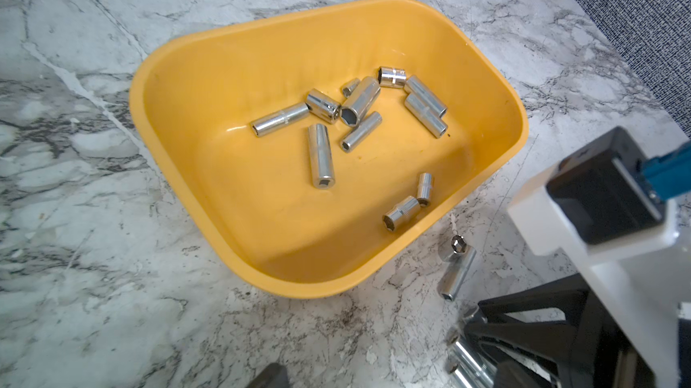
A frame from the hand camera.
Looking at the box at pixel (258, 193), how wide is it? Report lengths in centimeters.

That'd be about 15.7 centimeters.

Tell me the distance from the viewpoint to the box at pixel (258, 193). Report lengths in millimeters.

Depth: 188 millimeters.

